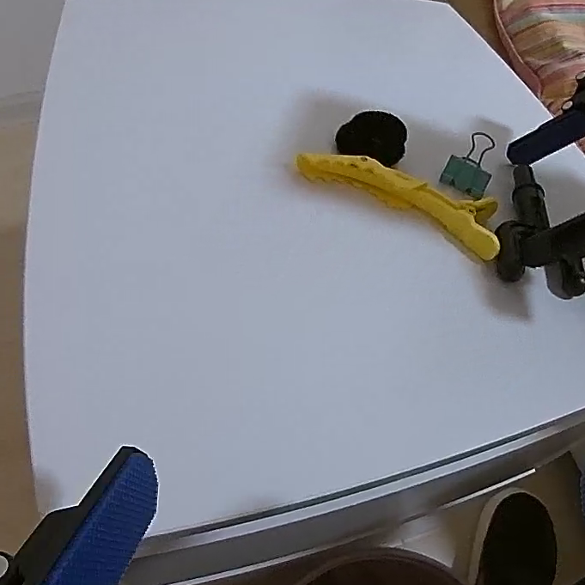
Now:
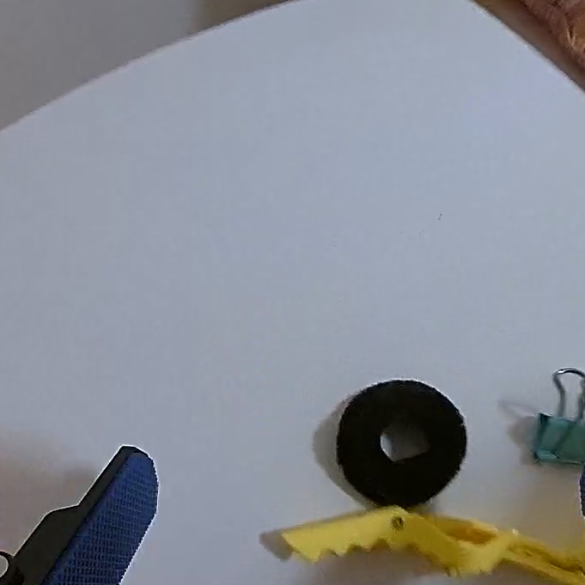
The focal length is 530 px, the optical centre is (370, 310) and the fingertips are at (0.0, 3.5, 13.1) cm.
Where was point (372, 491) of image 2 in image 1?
[353, 147]
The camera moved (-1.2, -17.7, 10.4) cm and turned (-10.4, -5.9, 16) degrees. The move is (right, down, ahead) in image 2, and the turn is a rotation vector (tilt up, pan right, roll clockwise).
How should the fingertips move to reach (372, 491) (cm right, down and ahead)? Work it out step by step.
Same point in image 1: (353, 147)
Lens distortion: small
With the camera's turn undone = (353, 147) rotated by (10.4, 5.9, -16) degrees = (346, 40)
Shift in y = 40 - 491 = -451 px
Pixels from centre = 40 - 310 = -270 px
Depth = (focal length · move down - pixels from centre · move ahead) / shift = (530 · (-17.7) - (-270) · 10.4) / (-451) = (-9381 - (-2808)) / (-451) = -6573 / (-451) = 14.6 cm
Right of the camera ≈ 0.1 cm
Down from the camera ≈ 5.2 cm
From the fingertips = (right, down, depth) - fingertips = (0.1, 5.2, 14.6) - (0.0, 3.5, 13.1) = (0.1, 1.7, 1.5) cm
Is that point where the fingertips would close? no
